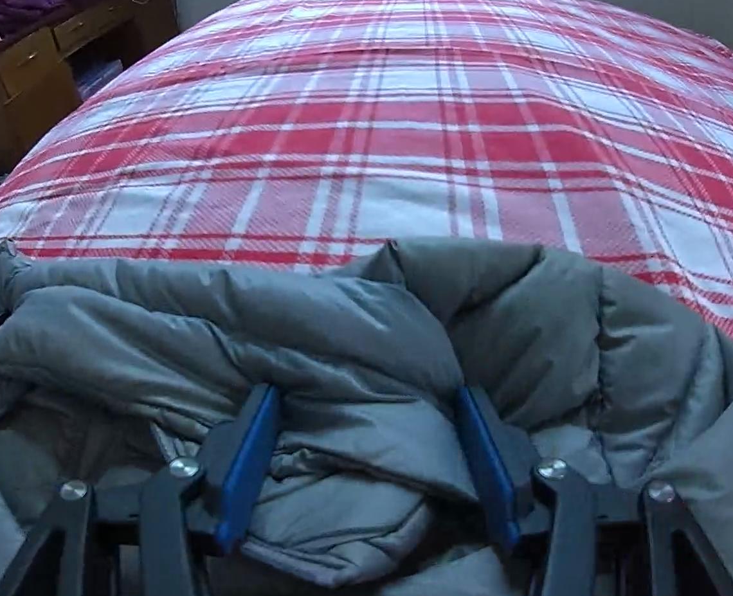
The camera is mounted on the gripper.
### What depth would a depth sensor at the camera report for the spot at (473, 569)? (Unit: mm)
78 millimeters.

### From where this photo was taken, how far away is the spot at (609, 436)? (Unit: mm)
108 millimeters.

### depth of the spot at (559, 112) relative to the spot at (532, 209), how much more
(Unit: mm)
62 millimeters.

